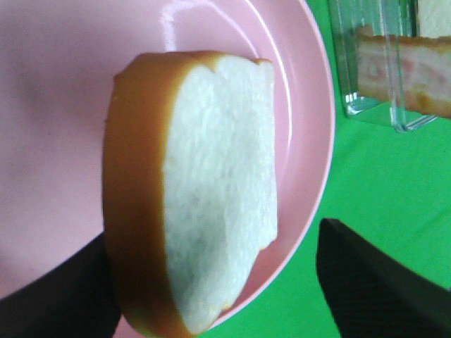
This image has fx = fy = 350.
Measure the sideways offset of the bacon at pixel (425, 56) from the jaws. [millimeters] Use signs: + is right.
Answer: 114
